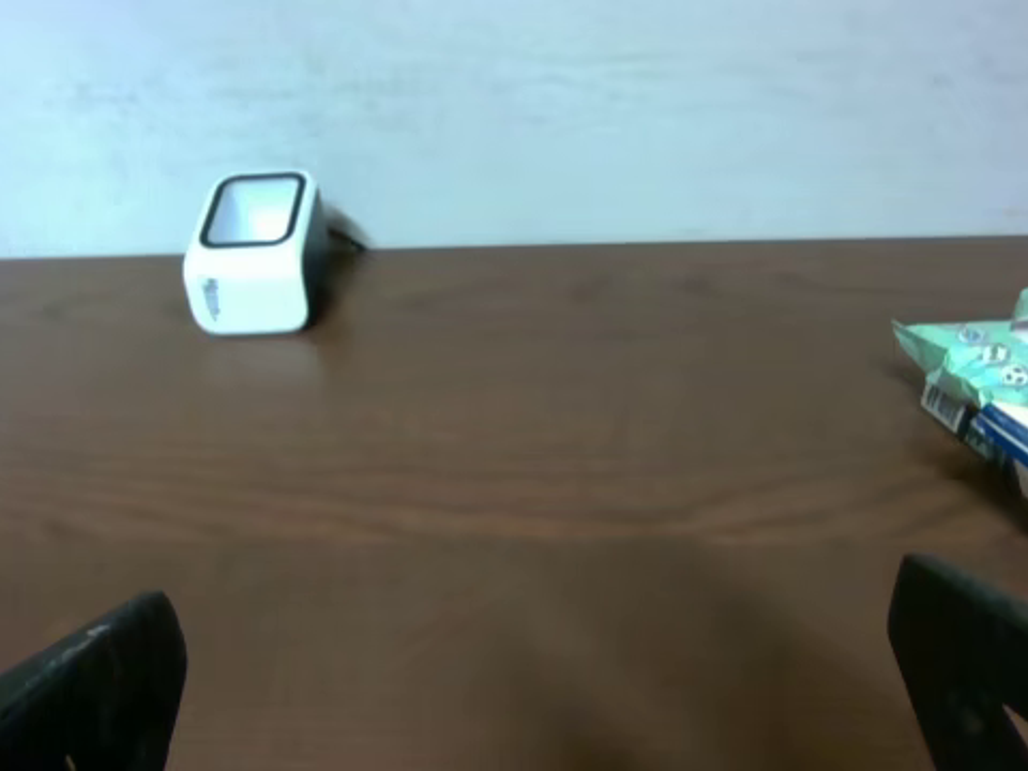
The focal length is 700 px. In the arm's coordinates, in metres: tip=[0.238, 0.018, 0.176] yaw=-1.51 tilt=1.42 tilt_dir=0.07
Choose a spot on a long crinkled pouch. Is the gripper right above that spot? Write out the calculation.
Long crinkled pouch: pixel (1020, 360)
Where the gripper would land: below the image
Gap right in the image: about 0.259 m
Gap up in the image: about 0.254 m
Image right, in the arm's axes = (cos(yaw), sin(yaw)) = (cos(-1.51), sin(-1.51)) = (0.061, -0.998)
Image up, in the arm's axes = (-sin(yaw), cos(yaw)) = (0.998, 0.061)
Move = gap right * image right + gap up * image up = 0.259 * (0.061, -0.998) + 0.254 * (0.998, 0.061) = (0.269, -0.243) m
Goal = tip + move = (0.238, 0.018) + (0.269, -0.243) = (0.507, -0.225) m
Distance to move = sqrt(0.269^2 + (-0.243)^2) = 0.363 m
Lined up (within 0.02 m)? 0.363 >= 0.02, so no
